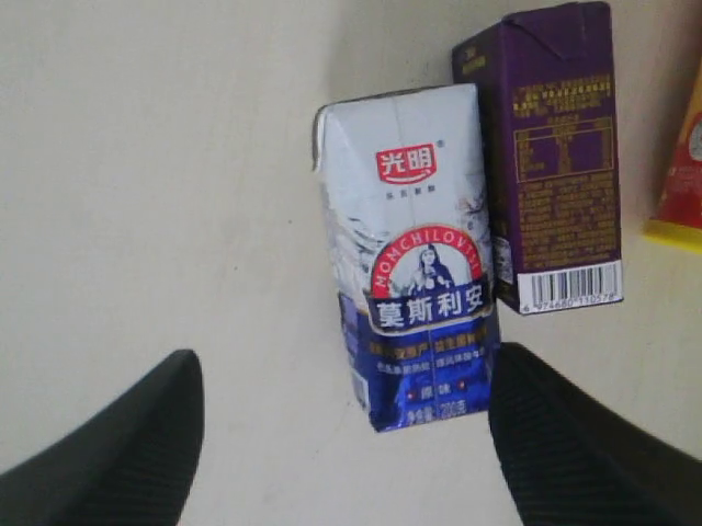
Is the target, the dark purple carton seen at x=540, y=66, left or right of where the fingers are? Pretty sure it's right.
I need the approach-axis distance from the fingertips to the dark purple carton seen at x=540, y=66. That'd be 2.2 in.
